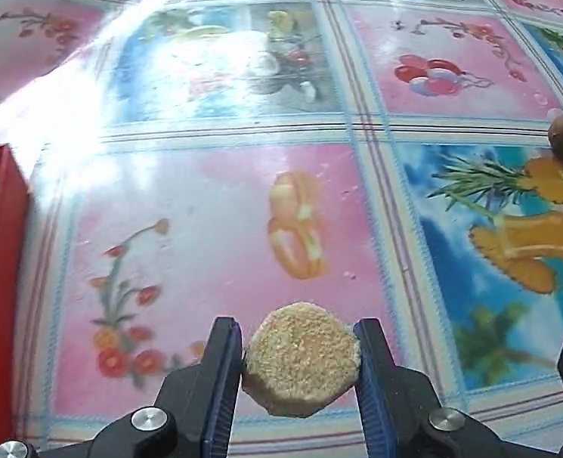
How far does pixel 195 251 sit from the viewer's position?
0.187 m

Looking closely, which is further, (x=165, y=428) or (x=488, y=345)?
(x=488, y=345)

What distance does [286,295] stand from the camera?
0.177 meters

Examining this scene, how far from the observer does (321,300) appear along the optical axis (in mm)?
176

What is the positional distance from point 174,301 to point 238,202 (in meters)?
0.053

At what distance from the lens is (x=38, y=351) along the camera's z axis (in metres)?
0.158

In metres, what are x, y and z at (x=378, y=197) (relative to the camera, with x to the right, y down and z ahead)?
(0.044, -0.014, 0.207)

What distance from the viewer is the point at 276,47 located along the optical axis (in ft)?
0.888

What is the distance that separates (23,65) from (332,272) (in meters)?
0.234

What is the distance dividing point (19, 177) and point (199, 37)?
0.492ft

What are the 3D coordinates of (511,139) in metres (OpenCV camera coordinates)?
(0.129, -0.050, 0.236)

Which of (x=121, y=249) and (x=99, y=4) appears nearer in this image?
(x=121, y=249)

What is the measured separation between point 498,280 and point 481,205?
0.133ft

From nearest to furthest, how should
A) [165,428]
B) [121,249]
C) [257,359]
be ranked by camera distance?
[165,428]
[257,359]
[121,249]

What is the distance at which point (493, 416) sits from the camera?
0.493 ft

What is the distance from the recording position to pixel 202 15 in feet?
0.961

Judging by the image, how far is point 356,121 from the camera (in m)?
0.234

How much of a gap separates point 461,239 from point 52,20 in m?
0.291

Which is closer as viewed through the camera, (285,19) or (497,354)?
(497,354)

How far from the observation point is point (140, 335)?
165 millimetres

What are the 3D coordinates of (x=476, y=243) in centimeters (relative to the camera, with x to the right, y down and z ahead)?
(8.7, 0.7, 19.5)

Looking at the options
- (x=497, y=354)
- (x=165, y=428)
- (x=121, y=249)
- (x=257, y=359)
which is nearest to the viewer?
(x=165, y=428)

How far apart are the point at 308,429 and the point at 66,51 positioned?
268 millimetres
